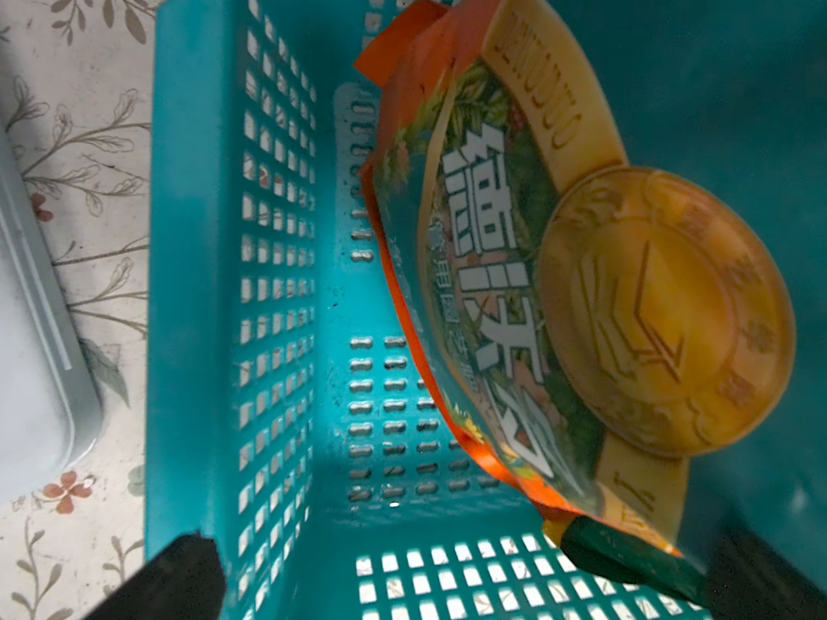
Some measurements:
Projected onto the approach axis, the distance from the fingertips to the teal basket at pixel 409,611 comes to 2.2 in.
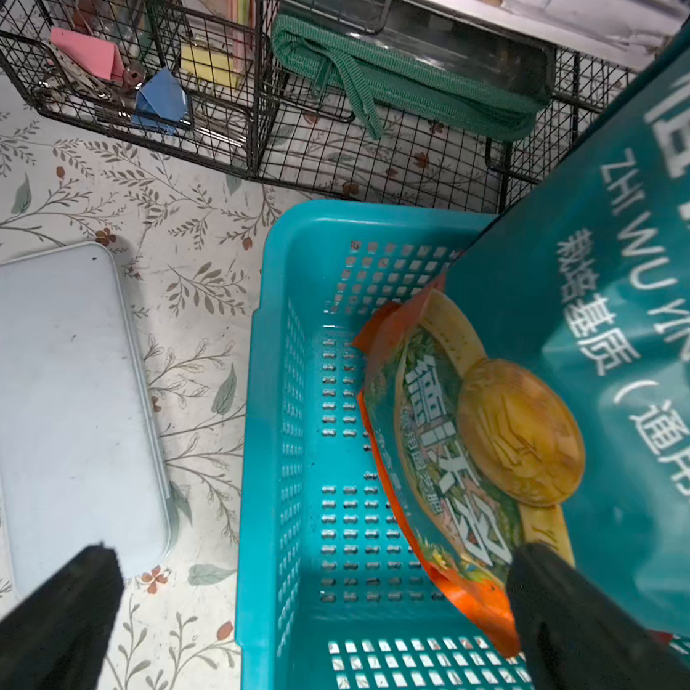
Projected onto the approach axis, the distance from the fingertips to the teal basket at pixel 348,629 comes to 3.6 in.
